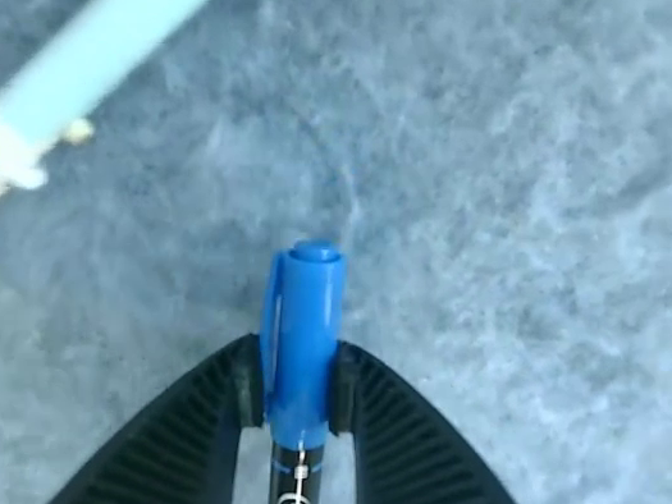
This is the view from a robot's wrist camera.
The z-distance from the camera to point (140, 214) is 11.9 cm.
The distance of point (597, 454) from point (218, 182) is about 11.0 cm.
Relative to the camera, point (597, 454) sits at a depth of 14.2 cm.
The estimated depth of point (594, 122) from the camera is 11.1 cm.
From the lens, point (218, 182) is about 11.7 cm away.
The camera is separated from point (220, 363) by 11.3 cm.
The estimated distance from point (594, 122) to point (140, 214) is 9.2 cm.
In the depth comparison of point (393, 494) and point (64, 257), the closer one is point (393, 494).
